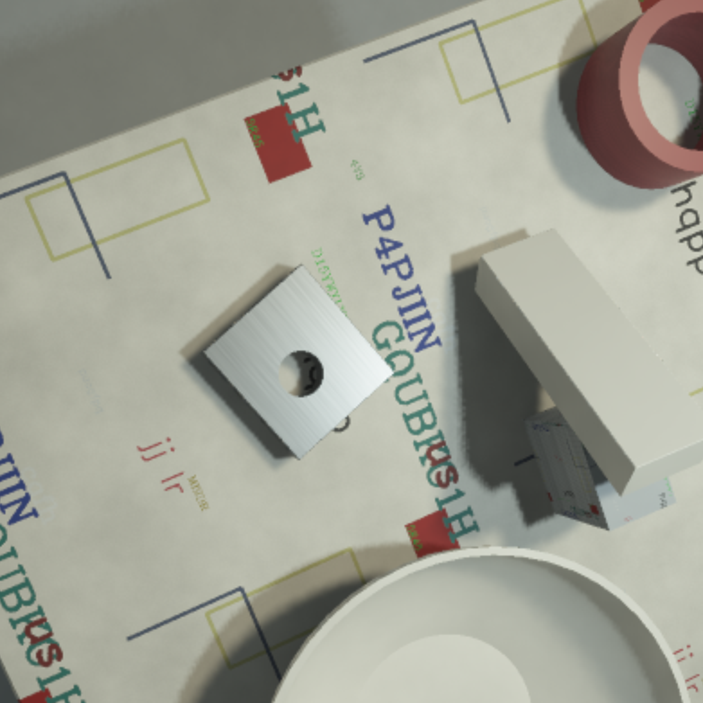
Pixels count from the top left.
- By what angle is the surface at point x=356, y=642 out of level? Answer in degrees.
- around 36°
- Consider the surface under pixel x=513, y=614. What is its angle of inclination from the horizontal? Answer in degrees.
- around 35°
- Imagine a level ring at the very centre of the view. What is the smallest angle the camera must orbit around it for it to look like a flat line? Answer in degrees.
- around 76°
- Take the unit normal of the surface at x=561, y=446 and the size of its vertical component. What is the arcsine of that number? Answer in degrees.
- around 0°
